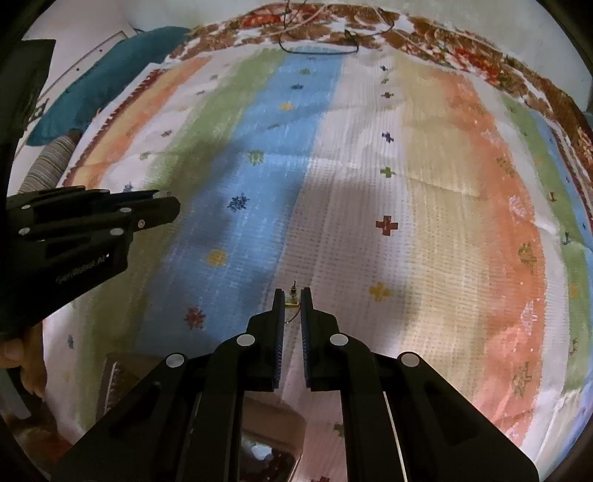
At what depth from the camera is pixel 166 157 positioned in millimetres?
265

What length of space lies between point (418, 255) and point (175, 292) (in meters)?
0.218

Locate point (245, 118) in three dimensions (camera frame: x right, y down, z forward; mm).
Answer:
(-69, -170, 276)

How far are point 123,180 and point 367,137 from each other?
33.9 cm

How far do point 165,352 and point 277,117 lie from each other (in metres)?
0.299

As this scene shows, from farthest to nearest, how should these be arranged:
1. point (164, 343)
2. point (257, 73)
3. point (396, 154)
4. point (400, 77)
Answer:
point (257, 73)
point (400, 77)
point (396, 154)
point (164, 343)

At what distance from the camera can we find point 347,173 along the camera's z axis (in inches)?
8.43

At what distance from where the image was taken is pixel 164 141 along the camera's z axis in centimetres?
28.3

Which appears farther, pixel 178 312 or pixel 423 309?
pixel 178 312

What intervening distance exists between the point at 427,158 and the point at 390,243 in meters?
0.123

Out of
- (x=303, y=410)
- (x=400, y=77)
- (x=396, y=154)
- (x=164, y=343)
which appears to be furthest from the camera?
(x=400, y=77)

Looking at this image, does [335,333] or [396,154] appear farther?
[396,154]

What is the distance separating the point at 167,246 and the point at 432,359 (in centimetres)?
26.3

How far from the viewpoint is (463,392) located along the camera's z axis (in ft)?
0.393

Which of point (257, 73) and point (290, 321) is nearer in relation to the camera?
point (290, 321)

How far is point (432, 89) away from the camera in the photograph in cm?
28.3

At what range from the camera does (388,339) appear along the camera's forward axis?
15.0cm

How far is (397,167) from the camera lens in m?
0.211

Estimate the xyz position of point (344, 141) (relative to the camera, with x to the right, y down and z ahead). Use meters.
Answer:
(0.053, -0.112, 0.232)

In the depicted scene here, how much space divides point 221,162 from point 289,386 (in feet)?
0.781

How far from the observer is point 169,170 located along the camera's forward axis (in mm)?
253

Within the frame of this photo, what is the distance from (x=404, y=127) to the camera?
0.773ft

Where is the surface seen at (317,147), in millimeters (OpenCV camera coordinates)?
(24, -103, 233)
